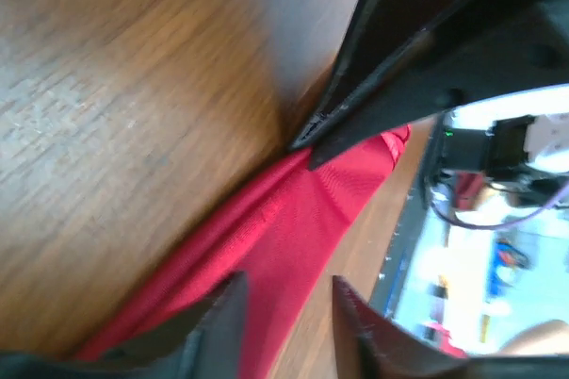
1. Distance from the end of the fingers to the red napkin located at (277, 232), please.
25 mm
